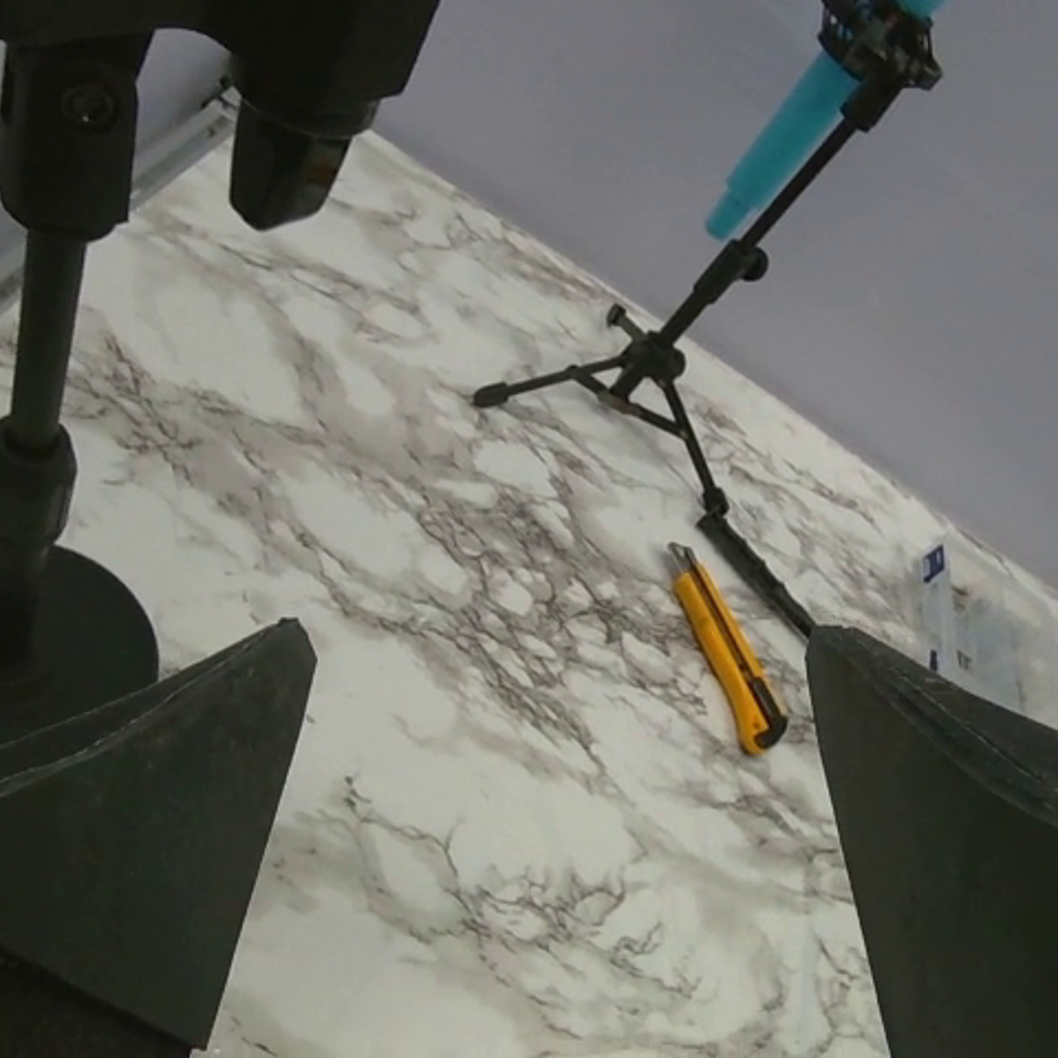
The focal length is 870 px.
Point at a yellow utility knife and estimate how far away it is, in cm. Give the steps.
Pixel: (759, 715)
Opposite edges: (685, 548), (770, 746)
Span in the image = sqrt((770 - 685)**2 + (746 - 548)**2) = 215 px
Actual span ~ 13.8 cm
Depth = focal length * actual span / span in the image = 870 * 13.8 / 215 = 55.8 cm
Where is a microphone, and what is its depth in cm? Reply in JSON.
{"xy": [803, 120], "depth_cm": 53.5}
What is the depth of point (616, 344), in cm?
68.9
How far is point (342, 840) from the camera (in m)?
0.368
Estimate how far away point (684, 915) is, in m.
0.438
